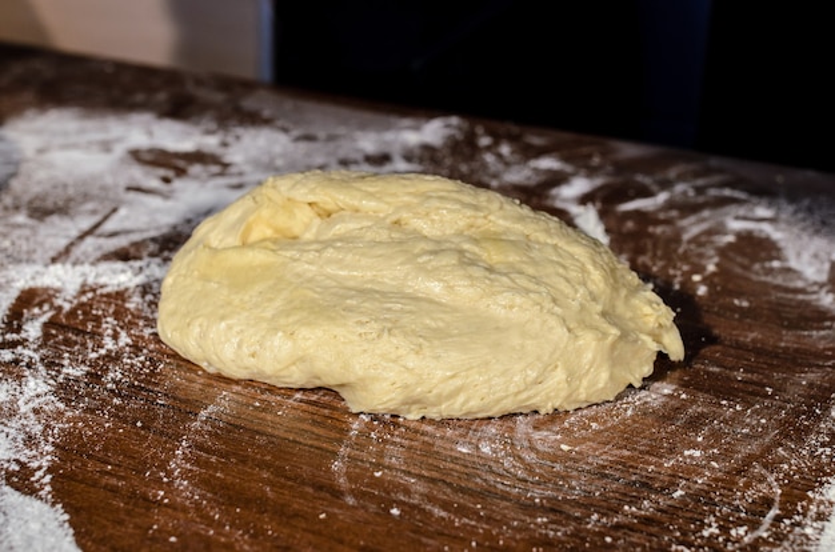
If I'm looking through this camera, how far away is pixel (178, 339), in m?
Looks like 0.630 metres.
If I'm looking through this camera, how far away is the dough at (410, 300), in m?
Looks like 0.615 metres.
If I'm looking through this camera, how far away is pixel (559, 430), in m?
Looks like 0.602 metres.
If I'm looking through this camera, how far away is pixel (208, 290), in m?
Looks like 0.637 metres.
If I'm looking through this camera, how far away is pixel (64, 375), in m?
Looks like 0.628 metres.
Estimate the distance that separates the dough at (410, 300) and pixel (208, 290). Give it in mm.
Straight line: 99 millimetres.
